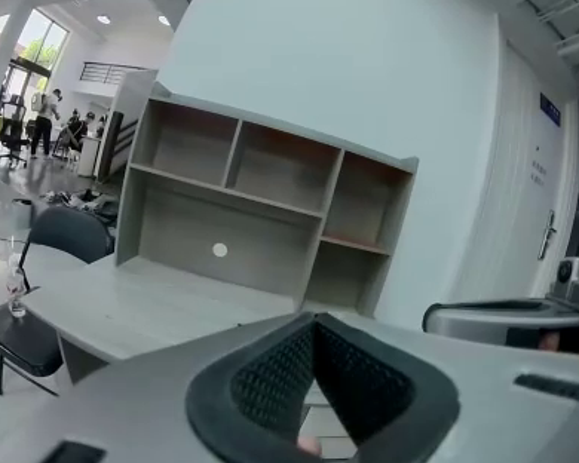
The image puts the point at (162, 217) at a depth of 766mm.
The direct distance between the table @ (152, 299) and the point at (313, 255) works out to 487mm.
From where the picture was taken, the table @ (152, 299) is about 587mm away.
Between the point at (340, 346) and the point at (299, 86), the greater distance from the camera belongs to the point at (299, 86).
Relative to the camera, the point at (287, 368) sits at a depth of 87mm.
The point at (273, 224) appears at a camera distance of 788mm.
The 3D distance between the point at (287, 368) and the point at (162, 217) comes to 826mm.
